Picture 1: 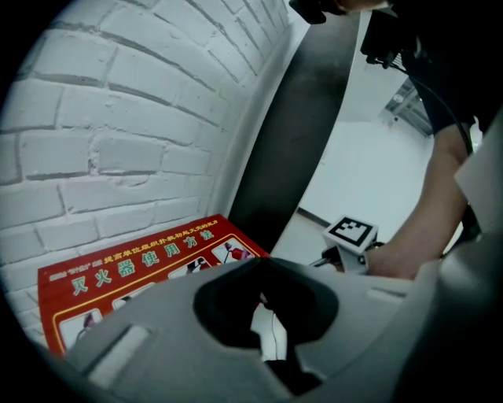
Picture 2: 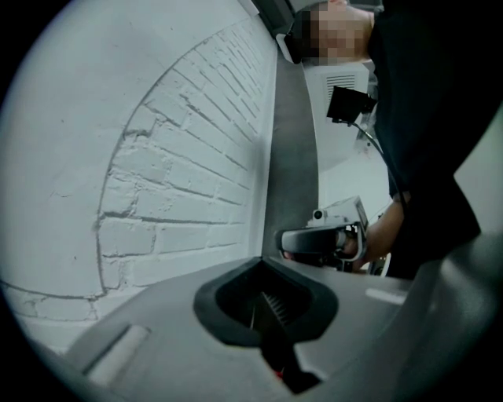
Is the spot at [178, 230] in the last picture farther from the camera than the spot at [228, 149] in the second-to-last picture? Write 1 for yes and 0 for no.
0
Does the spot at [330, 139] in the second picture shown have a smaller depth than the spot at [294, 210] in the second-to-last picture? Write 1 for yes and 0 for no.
0
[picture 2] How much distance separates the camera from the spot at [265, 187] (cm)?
Approx. 46.5 centimetres.
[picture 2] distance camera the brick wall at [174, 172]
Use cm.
Approx. 19.7 centimetres.
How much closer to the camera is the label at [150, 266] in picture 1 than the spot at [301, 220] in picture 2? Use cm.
27.1 centimetres.
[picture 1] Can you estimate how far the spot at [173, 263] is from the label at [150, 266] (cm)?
Approx. 3.2 centimetres.
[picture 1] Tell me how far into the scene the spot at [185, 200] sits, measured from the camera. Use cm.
Approx. 27.8 centimetres.
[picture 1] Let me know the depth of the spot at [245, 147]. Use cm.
Approx. 34.2 centimetres.
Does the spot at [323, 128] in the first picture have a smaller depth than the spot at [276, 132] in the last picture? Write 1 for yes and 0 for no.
1
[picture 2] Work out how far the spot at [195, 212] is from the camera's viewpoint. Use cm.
Approx. 24.1 centimetres.
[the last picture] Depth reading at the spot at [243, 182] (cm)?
Approx. 38.1 centimetres.
